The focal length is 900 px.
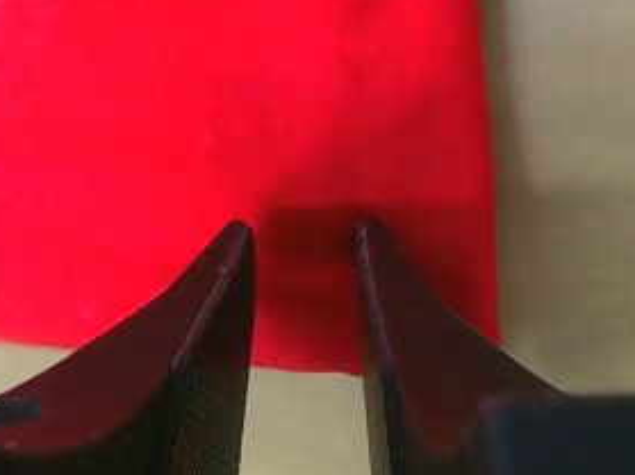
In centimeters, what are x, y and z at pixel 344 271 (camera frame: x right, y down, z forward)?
(0.5, 0.5, 15.2)

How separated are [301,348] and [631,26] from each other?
7.8 cm

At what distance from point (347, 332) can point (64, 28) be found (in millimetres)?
70

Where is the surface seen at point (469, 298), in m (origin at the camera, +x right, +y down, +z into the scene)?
(0.025, 0.010, 0.148)

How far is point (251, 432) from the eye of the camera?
7.29 inches

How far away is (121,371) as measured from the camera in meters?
0.088

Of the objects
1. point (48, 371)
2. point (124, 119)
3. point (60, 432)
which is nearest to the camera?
point (60, 432)

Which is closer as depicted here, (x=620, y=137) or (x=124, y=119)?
(x=620, y=137)

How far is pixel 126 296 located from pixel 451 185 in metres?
0.068

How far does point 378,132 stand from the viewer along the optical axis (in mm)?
138

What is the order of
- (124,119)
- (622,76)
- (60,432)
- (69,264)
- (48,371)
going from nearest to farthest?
(60,432), (48,371), (622,76), (124,119), (69,264)

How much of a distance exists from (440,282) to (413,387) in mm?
66

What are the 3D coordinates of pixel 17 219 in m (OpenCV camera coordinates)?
(-0.057, -0.004, 0.172)

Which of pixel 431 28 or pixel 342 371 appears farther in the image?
pixel 342 371

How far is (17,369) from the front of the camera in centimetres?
20.5

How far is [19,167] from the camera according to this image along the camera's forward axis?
0.542 feet

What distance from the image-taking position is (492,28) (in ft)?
0.429

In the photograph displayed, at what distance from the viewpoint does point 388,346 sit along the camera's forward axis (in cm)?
9.4

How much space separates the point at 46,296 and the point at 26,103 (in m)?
0.041

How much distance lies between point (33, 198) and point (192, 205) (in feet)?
0.111

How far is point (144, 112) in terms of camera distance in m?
0.149

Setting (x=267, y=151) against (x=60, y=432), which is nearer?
(x=60, y=432)

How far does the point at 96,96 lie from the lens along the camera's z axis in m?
0.151
